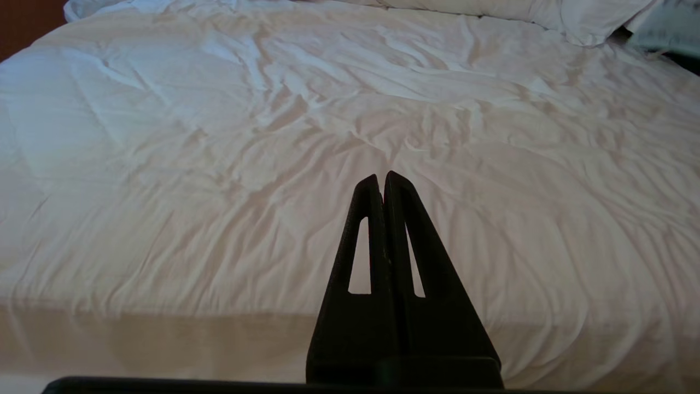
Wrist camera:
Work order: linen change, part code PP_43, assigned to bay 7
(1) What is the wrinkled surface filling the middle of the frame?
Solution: White bedding on a bed
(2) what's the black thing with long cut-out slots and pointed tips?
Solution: The robot's gripper fingers
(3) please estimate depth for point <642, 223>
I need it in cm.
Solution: 45.9 centimetres
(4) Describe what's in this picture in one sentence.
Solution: A black two-fingered gripper with its tips together points out over a bed with wrinkled white bedding.
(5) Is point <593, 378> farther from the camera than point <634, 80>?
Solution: no
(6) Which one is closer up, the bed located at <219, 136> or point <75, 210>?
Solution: point <75, 210>
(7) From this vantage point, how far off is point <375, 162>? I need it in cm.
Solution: 54.1 centimetres
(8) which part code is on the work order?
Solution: The part code is PP_43.
